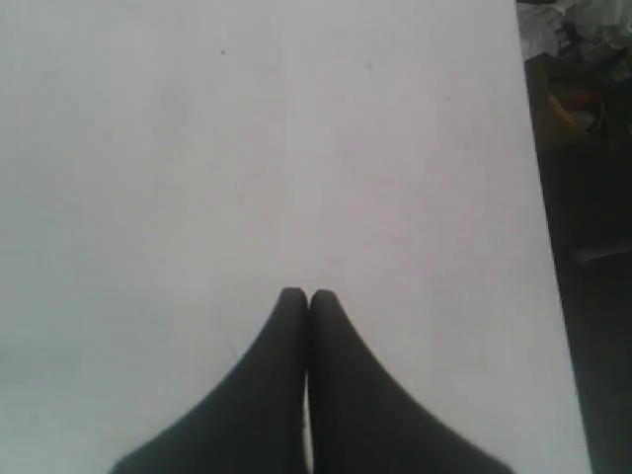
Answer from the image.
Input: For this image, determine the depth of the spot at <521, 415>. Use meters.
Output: 0.289 m
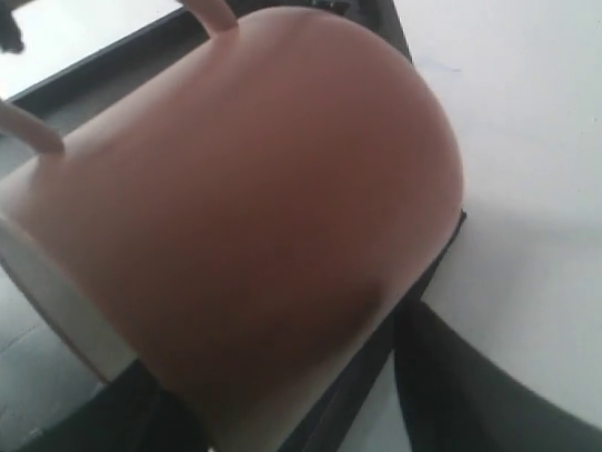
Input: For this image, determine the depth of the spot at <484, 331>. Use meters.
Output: 0.313 m
